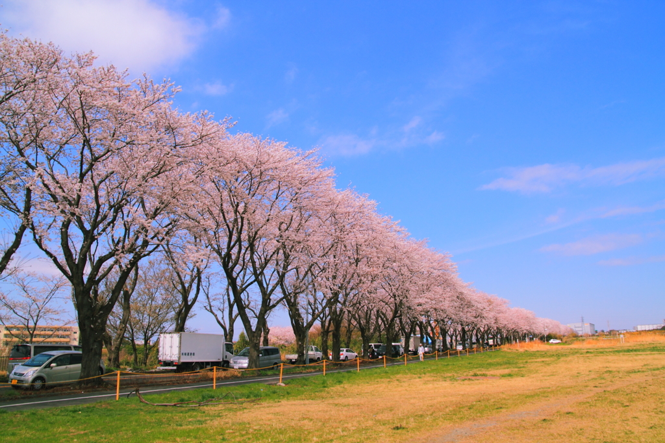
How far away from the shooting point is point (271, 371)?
28250 millimetres

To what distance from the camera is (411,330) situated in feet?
164

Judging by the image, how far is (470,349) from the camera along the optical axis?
6912 centimetres

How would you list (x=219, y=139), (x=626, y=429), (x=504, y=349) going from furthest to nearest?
(x=504, y=349) > (x=219, y=139) > (x=626, y=429)

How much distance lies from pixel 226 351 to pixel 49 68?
21.1m

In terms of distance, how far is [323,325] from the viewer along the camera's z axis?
36750 mm

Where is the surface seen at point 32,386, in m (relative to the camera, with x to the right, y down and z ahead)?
(-11.25, 6.18, 17.45)

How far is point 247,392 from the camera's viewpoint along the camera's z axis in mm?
16250

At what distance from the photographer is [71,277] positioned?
1773cm

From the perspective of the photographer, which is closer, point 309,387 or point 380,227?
point 309,387

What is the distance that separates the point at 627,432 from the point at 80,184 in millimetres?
17572

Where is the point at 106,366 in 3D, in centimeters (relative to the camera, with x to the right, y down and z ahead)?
(-1685, 1076, 3459)

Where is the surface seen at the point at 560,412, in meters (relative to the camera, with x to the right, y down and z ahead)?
(5.18, 4.34, 10.59)

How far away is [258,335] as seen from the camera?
27.8 metres

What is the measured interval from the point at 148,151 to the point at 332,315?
70.0 feet

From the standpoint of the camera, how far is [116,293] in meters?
18.6

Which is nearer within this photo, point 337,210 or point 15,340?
point 337,210

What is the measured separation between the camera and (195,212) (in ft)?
77.7

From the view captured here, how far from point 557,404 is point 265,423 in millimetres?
7430

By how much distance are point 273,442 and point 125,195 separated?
43.4 feet

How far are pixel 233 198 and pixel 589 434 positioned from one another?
19921mm

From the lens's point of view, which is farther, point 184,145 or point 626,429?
point 184,145

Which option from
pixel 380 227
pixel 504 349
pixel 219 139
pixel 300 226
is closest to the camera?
pixel 219 139
